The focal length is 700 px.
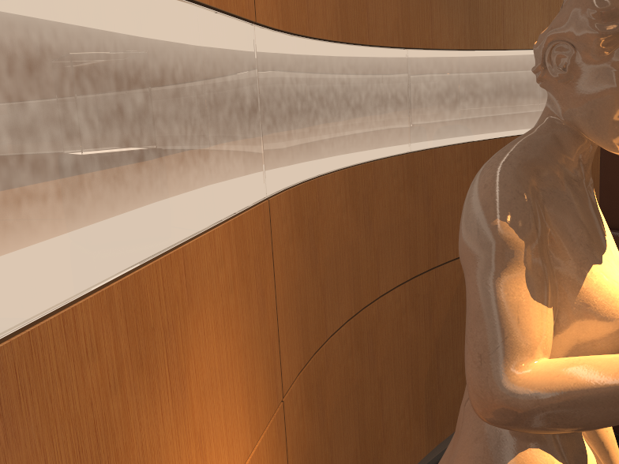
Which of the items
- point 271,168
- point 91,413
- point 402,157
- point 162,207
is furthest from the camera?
point 402,157

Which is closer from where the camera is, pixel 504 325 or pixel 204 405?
pixel 504 325

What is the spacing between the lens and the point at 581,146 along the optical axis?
102cm

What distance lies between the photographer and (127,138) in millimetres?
975

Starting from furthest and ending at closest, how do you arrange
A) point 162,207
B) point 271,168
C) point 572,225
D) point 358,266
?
point 358,266, point 271,168, point 162,207, point 572,225

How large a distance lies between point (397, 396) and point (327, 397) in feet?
2.38

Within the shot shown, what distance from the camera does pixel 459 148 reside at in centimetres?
316

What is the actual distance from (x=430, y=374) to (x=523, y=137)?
88.8 inches

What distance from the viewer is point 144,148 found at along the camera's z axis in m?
1.03

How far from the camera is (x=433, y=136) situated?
2.99 meters

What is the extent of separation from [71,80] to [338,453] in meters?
1.78

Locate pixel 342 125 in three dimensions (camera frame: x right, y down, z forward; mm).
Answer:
(106, -348, 2316)

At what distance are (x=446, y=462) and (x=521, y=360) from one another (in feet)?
1.07

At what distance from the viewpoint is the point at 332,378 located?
224cm

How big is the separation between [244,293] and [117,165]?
586mm

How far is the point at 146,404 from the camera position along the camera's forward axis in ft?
3.28

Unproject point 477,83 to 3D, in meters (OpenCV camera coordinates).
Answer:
(0.76, -0.67, 3.23)

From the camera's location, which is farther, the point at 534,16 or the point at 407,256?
the point at 534,16

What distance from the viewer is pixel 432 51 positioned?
9.65 ft

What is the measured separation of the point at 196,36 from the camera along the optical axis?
125 cm

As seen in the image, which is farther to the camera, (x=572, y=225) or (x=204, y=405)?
(x=204, y=405)

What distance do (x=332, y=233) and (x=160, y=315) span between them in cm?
122

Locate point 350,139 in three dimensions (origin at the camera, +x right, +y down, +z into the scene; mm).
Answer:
(139, -313, 2388)
